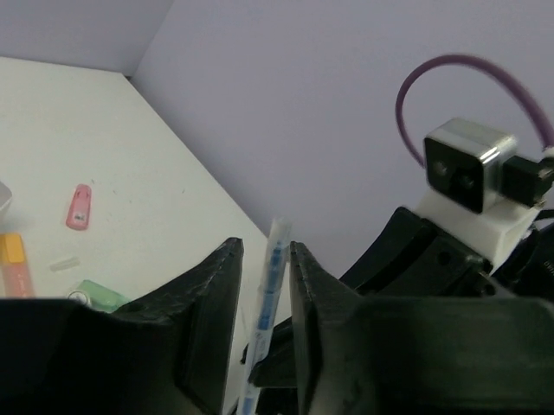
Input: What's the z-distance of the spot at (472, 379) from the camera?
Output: Approx. 0.030 m.
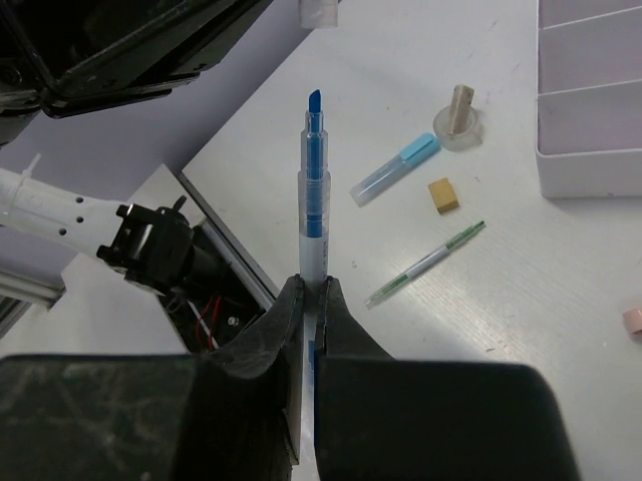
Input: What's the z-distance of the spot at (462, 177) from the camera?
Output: Approx. 0.424 m.
